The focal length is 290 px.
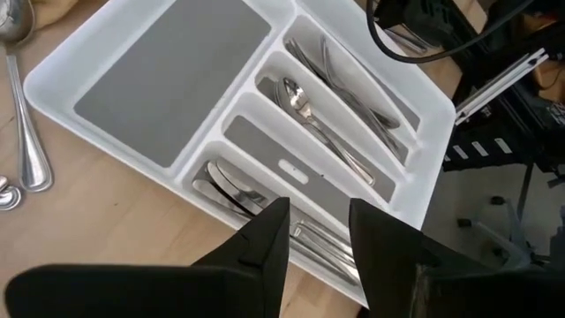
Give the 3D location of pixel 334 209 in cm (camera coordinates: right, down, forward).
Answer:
(5.9, 5.8, 34.7)

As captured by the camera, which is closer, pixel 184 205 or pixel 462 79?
pixel 184 205

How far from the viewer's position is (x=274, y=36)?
32.2 cm

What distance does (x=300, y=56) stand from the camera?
330mm

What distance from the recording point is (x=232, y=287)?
40 mm

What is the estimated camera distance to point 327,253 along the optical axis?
324 millimetres

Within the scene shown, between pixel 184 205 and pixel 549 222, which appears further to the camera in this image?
pixel 549 222

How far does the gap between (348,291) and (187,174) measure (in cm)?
20.6

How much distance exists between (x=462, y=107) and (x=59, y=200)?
1.816ft

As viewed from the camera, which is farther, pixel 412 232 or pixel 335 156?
pixel 335 156

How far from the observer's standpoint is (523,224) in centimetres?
191.8

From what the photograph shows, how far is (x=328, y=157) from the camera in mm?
318

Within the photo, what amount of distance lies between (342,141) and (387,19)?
0.614 feet

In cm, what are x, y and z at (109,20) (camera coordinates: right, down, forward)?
(-14.3, -11.5, 23.1)

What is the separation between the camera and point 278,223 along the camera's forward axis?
0.081 metres

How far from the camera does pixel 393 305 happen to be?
69 mm

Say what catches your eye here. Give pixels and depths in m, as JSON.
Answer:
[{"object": "knives", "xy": [230, 186], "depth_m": 0.286}, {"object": "spoon", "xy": [309, 109], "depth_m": 0.333}]

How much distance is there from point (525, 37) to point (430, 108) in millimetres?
194
